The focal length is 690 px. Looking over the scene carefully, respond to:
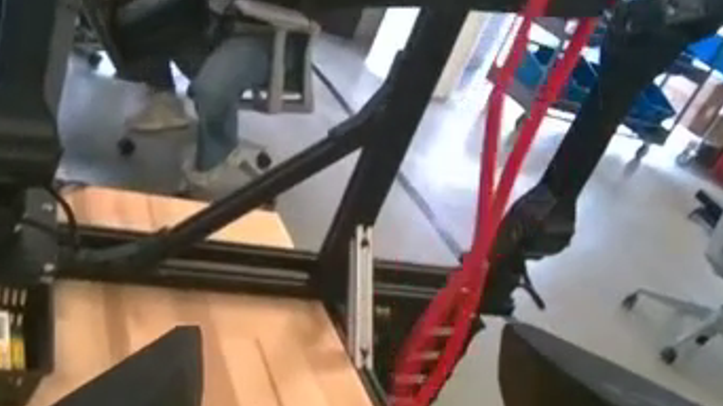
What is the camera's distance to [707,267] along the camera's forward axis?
3.920 metres

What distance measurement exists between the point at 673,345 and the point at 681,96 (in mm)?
2842

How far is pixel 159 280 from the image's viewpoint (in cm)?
69.6

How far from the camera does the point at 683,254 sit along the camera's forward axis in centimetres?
396.3

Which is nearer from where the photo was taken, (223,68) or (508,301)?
(508,301)

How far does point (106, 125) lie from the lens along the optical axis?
9.296 feet

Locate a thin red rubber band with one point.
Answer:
[474, 261]

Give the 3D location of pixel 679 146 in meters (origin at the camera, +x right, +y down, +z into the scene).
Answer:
(2.267, -0.395, 5.152)

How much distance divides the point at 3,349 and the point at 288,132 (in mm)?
2800

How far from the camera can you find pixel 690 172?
17.987ft

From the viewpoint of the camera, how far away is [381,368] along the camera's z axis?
78.6 cm

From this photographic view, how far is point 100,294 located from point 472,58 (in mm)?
4551

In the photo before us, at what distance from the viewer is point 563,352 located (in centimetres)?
9.5

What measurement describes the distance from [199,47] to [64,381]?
44.3 centimetres

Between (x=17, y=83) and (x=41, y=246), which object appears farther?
(x=41, y=246)

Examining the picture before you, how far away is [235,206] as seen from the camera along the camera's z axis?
689 mm

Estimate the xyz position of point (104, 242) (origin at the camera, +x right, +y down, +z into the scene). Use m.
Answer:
(-0.270, 0.041, 0.694)

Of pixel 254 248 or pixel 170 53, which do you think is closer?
pixel 170 53
